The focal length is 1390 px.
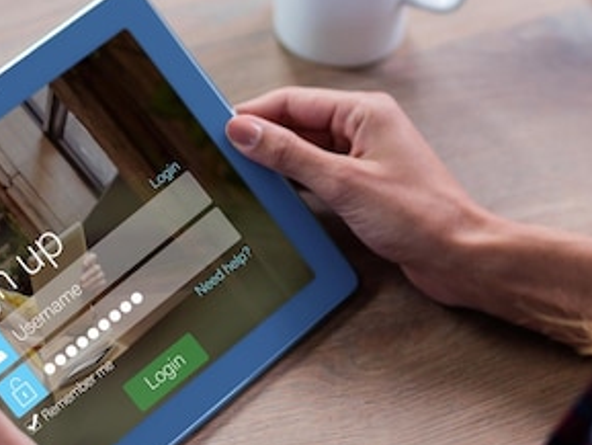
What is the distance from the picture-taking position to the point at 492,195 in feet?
3.33

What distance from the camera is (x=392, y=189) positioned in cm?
95

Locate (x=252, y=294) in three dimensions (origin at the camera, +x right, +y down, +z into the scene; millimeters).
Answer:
(-29, 48, 920)

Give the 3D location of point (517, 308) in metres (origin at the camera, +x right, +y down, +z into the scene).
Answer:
(0.15, 0.06, 0.94)

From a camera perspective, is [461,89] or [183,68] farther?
[461,89]

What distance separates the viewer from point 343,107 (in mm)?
982

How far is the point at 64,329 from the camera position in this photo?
2.81ft

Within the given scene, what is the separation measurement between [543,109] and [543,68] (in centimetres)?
4

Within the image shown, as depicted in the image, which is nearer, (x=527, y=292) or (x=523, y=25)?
(x=527, y=292)

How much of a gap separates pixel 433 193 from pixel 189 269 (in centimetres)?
18

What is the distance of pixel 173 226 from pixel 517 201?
265mm

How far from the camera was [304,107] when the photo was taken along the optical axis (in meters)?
0.98

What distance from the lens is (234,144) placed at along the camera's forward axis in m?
0.93

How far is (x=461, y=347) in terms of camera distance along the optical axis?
0.94 meters

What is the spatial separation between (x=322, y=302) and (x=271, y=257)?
1.9 inches

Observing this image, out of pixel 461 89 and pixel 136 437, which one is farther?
pixel 461 89

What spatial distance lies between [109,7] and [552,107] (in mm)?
367

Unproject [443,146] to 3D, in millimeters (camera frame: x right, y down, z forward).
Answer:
(109, -56, 1043)

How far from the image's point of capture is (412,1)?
1062 millimetres

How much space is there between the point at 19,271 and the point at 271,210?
0.60 ft

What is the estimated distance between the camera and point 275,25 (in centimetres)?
110
